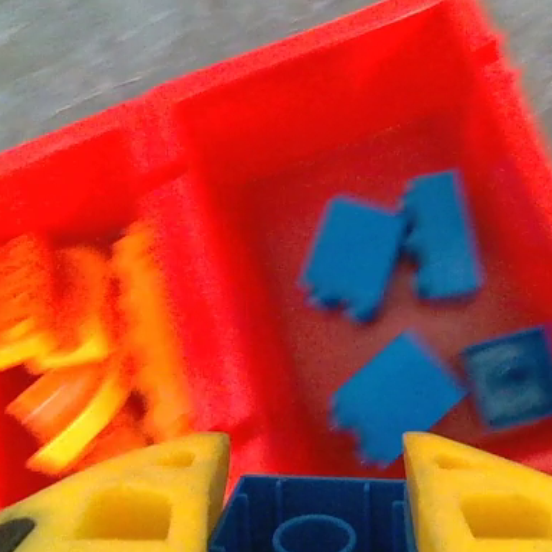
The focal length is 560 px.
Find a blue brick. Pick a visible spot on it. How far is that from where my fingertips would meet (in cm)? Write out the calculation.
Where the fingertips would meet: at (322, 459), depth ≈ 9.3 cm
Blue brick: at (440, 245), depth ≈ 21.5 cm
Ahead = object depth - fingertip depth = 21.5 - 9.3 = 12.2 cm
Right of the fingertips ≈ 4.6 cm
Down from the fingertips ≈ -3.6 cm
Total distance = √(ahead² + right² + down²) = √(12.2² + 4.6² + (-3.6)²) = 13.5 cm
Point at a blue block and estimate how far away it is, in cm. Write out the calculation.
Pixel: (403, 393)
Edge pixels: (356, 433), (439, 360)
Apparent size = √((439 - 356)² + (433 - 360)²) = 111 px
Actual size ≈ 4.0 cm
Distance from the camera = focal length × actual size / apparent size = 560 × 4.0 / 111 = 20.2 cm
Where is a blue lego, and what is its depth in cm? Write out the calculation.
Pixel: (518, 385)
Edge pixels: (502, 337), (530, 422)
Apparent size = √((530 - 502)² + (422 - 337)²) = 89 px
Actual size ≈ 3.2 cm
Distance from the camera = focal length × actual size / apparent size = 560 × 3.2 / 89 = 20.1 cm
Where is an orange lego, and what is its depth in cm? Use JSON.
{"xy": [150, 339], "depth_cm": 21.0}
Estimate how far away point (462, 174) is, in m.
0.249
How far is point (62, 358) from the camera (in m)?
0.216
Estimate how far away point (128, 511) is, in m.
0.071
